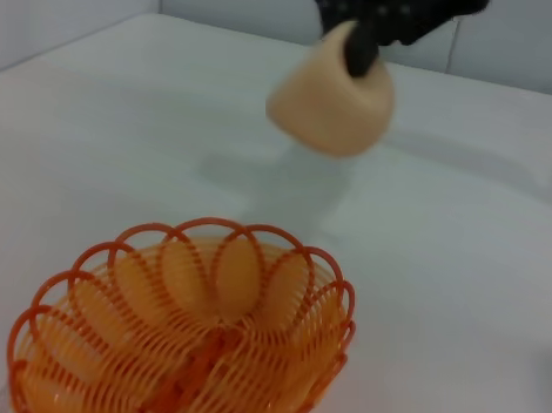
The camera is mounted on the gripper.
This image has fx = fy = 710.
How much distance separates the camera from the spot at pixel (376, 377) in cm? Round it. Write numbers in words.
thirty-four centimetres
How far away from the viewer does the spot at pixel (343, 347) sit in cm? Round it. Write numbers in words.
twenty-nine centimetres
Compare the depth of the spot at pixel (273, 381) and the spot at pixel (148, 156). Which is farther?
the spot at pixel (148, 156)
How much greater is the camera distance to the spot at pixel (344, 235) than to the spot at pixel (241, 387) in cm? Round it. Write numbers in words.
fourteen centimetres
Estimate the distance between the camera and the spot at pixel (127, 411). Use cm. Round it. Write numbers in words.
twenty-nine centimetres
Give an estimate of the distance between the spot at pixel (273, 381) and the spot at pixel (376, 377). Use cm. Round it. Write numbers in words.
five centimetres
